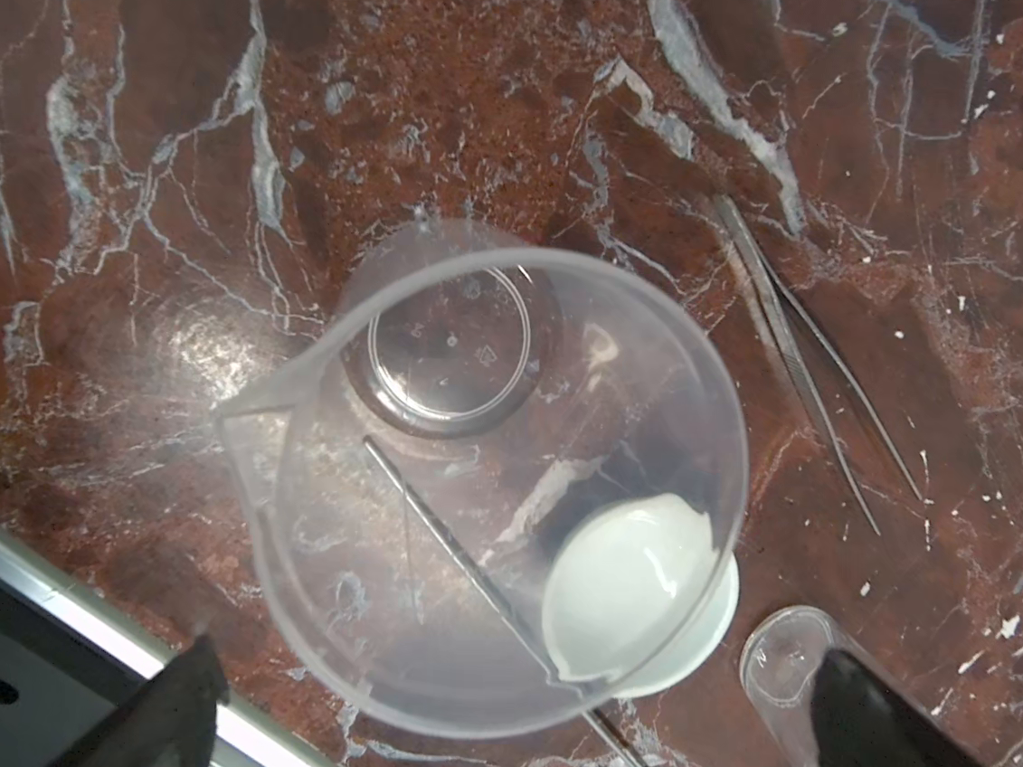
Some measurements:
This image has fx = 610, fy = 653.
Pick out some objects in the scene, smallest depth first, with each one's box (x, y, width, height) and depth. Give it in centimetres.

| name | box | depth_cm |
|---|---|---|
| metal tweezers | [714, 195, 210, 340] | 19.9 |
| thin metal rod | [715, 195, 166, 340] | 20.1 |

